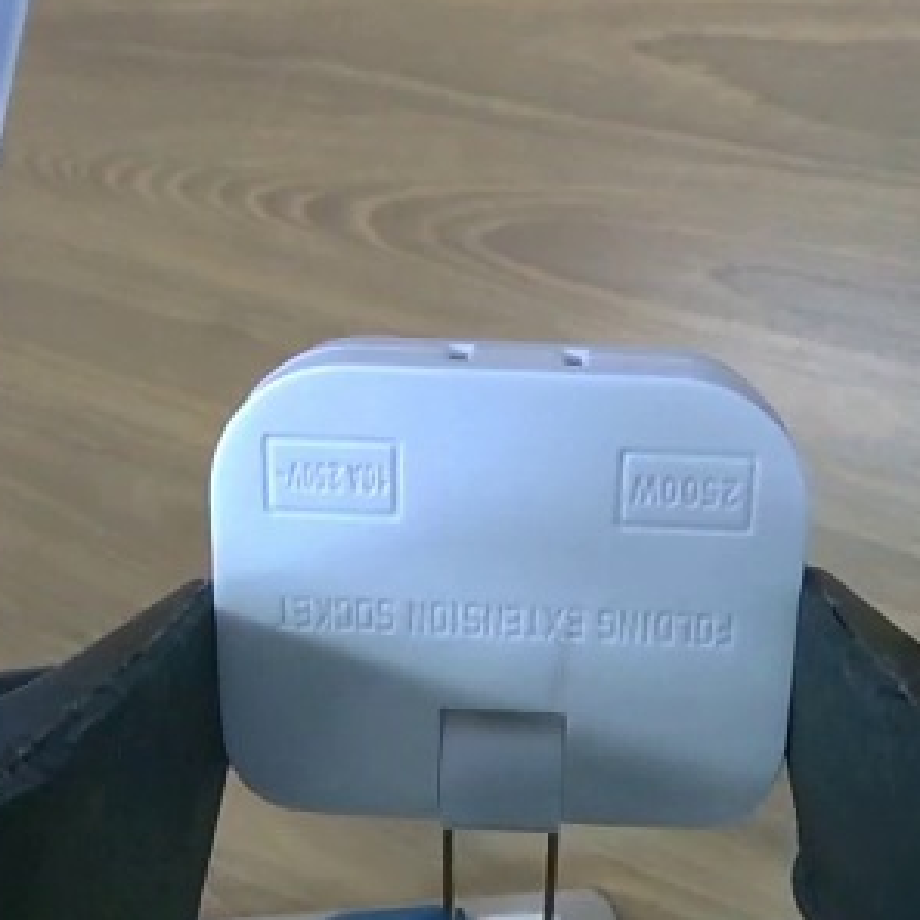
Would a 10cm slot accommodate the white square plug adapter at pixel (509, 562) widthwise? yes
